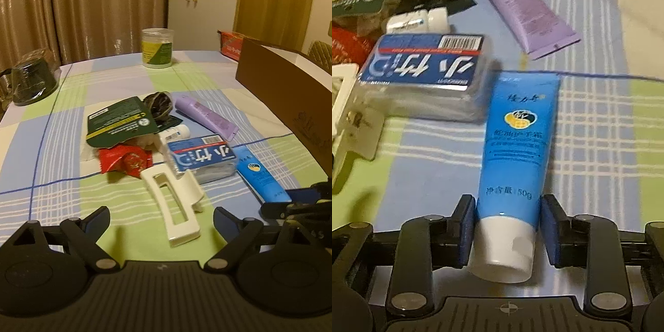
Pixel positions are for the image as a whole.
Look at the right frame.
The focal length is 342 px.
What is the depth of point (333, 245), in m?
0.077
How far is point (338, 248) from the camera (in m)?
0.077
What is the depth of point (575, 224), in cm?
10.1
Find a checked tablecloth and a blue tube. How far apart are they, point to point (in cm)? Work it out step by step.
Checked tablecloth: pixel (624, 125), depth ~ 20.7 cm
Blue tube: pixel (517, 152), depth ~ 16.9 cm
Difference across the image ~ 7.0 cm
Depth difference = 20.7 - 16.9 = 3.8 cm
Total distance = sqrt(difference across the image**2 + depth difference**2) = sqrt(7.0**2 + 3.8**2) = 8.0 cm
